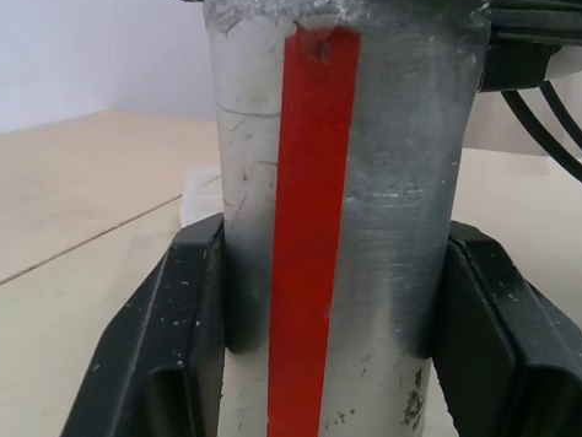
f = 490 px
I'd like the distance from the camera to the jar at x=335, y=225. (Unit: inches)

The camera is 2.7 in from the jar at x=335, y=225.

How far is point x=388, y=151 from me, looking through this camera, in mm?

The depth is 66 mm.

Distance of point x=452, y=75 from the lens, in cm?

Its depth is about 6.6 cm.

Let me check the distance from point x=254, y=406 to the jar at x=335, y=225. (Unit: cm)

My estimate is 4.4 cm.

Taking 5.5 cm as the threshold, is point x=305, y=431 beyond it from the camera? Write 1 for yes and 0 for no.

1

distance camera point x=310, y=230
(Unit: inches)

That's 2.8 in.

